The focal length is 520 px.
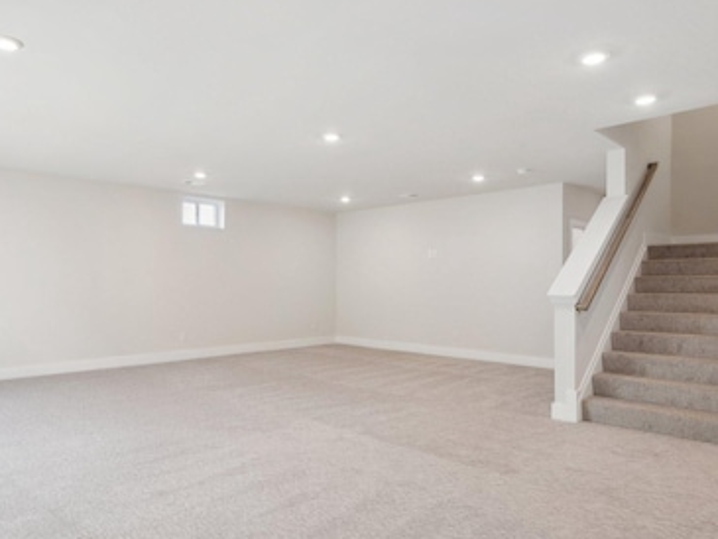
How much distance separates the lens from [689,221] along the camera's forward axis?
7425 mm

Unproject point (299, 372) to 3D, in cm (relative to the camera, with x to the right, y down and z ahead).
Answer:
(-83, 141, 689)

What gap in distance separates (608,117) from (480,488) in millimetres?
3337

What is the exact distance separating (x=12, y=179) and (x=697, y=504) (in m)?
7.33

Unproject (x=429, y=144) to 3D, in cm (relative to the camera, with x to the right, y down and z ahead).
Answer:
(70, -128, 546)

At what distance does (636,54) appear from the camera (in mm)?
3395

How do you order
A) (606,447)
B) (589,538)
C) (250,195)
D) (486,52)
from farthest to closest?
1. (250,195)
2. (606,447)
3. (486,52)
4. (589,538)

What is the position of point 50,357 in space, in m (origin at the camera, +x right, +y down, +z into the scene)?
(-4.07, 1.15, 6.36)

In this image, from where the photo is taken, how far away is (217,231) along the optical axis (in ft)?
27.4

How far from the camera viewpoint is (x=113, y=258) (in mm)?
7030

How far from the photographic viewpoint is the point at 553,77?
3744 mm

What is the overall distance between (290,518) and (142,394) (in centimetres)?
340

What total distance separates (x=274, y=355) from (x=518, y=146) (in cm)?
503

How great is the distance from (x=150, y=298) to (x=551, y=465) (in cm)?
596

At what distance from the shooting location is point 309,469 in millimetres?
3312

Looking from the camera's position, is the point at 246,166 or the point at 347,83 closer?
the point at 347,83

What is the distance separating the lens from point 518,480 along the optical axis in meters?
3.24

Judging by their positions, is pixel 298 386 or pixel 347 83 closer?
pixel 347 83

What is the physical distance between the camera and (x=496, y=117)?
4603 mm

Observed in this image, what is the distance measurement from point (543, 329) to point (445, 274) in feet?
5.94

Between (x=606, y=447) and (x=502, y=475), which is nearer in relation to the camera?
(x=502, y=475)

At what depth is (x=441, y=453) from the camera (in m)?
3.72

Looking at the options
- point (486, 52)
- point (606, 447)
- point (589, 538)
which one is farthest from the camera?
point (606, 447)
